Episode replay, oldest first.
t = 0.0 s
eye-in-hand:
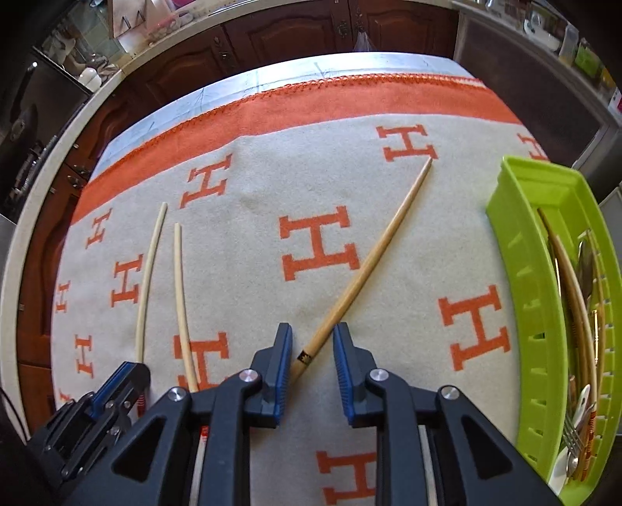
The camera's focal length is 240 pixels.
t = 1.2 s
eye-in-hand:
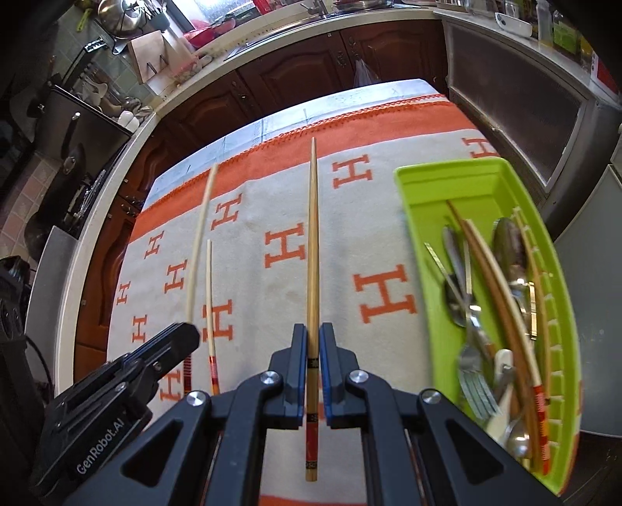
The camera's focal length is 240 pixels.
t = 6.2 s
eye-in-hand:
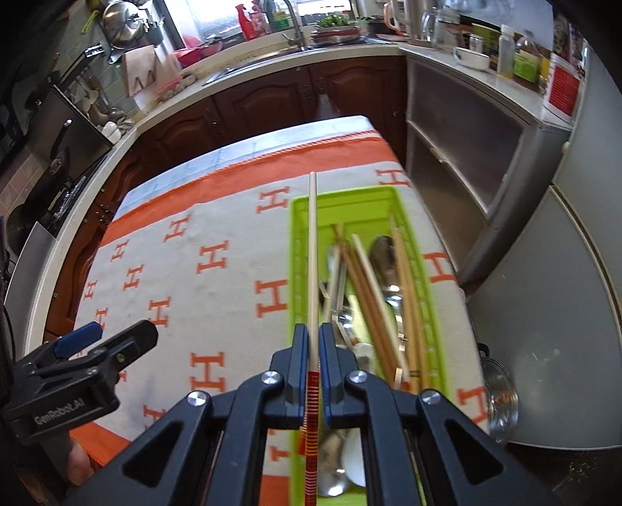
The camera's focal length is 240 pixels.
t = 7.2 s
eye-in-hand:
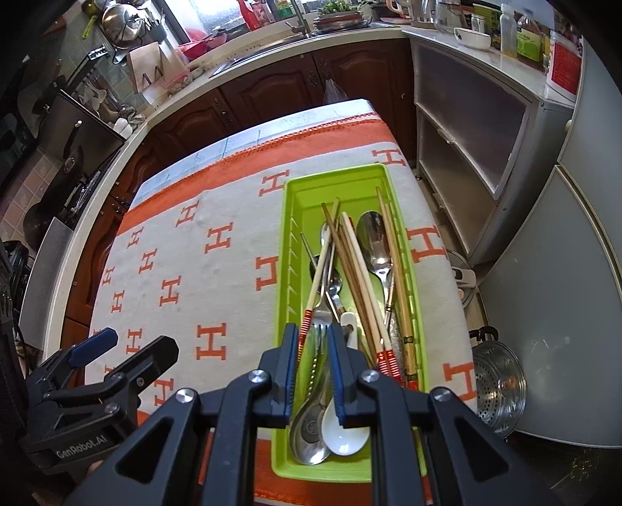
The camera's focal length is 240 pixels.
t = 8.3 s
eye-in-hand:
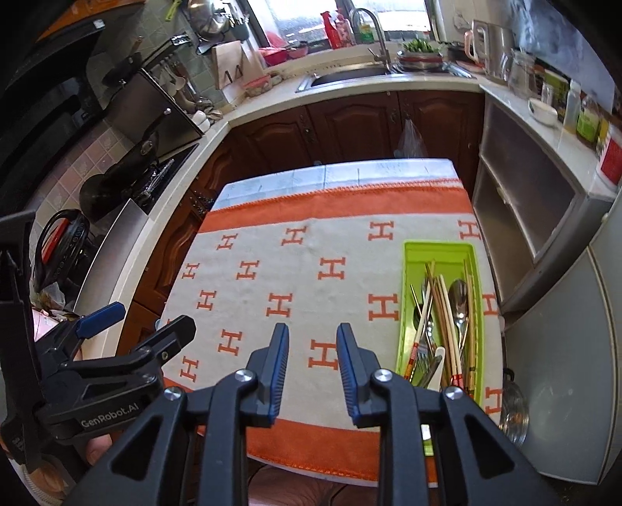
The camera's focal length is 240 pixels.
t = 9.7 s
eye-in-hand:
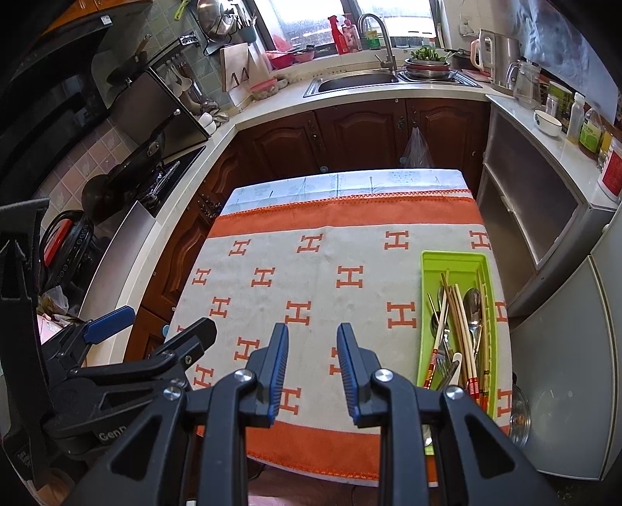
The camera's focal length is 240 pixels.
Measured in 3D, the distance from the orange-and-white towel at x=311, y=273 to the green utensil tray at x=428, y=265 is 21.2 centimeters.
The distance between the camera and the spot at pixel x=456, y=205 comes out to 43.4 centimeters.
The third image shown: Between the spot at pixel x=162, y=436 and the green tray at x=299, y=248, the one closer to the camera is the spot at pixel x=162, y=436.
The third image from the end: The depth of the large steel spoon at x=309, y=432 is 16.5 centimeters.
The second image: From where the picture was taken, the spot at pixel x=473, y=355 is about 13.1 centimeters away.
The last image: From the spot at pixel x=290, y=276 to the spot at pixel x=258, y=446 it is 31.2 centimeters.
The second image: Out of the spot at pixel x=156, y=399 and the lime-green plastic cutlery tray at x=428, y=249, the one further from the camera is the spot at pixel x=156, y=399.
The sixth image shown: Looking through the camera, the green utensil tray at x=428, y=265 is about 36.7 centimeters away.
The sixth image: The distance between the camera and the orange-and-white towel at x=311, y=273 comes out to 44.5 centimeters.
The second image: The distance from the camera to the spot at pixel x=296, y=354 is 9.4 centimeters.
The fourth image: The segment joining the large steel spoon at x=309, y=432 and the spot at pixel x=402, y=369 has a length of 9.5 centimeters.
